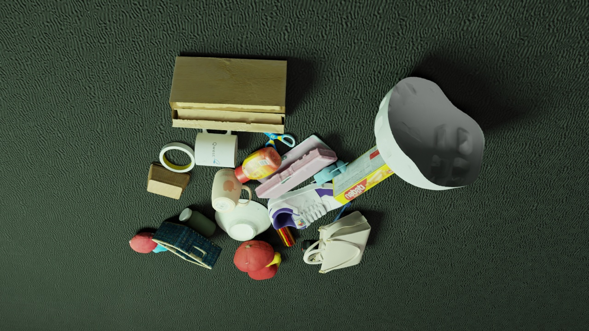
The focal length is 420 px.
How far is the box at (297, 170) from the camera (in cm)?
114.8
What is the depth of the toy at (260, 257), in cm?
135.6
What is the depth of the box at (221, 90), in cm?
95.2
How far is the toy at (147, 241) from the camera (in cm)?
136.6
